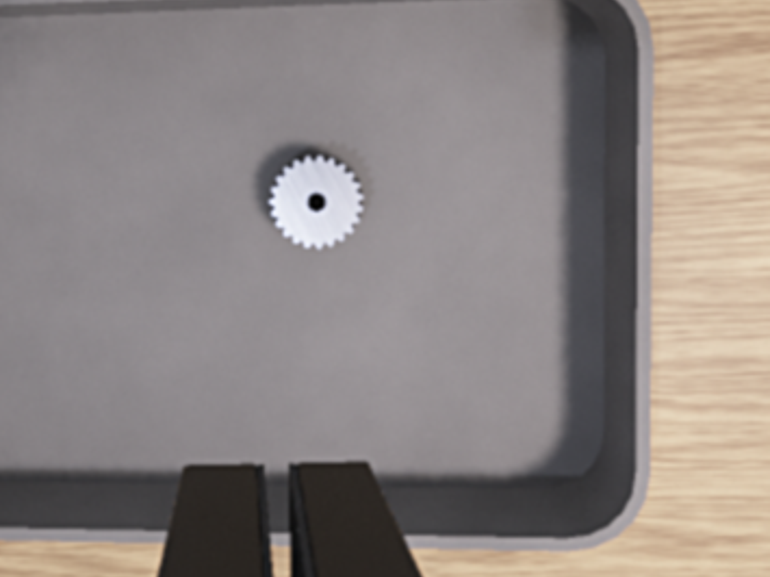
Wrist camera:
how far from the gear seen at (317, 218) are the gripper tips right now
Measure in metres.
0.286m
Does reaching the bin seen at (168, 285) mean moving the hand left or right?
left
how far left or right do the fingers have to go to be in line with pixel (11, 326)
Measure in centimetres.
left 10.4cm
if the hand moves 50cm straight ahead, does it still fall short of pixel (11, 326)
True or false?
false
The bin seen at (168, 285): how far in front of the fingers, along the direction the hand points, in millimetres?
312mm
